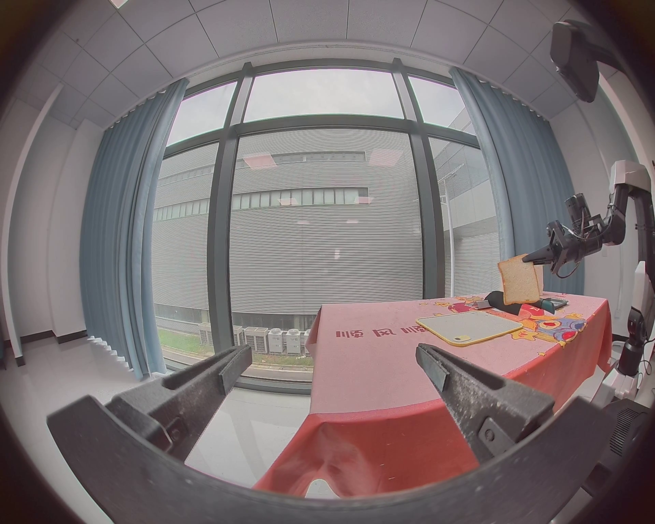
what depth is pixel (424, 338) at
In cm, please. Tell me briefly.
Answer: The image puts pixel (424, 338) at a depth of 34.4 centimeters.
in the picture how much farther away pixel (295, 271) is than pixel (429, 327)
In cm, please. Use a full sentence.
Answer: With pixel (429, 327) set to zero depth, pixel (295, 271) sits at 76.7 centimeters.
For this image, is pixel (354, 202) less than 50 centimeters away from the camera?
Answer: no
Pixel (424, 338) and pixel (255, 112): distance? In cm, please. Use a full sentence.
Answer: Pixel (255, 112) lies at a distance from pixel (424, 338) of about 191.9 centimeters.
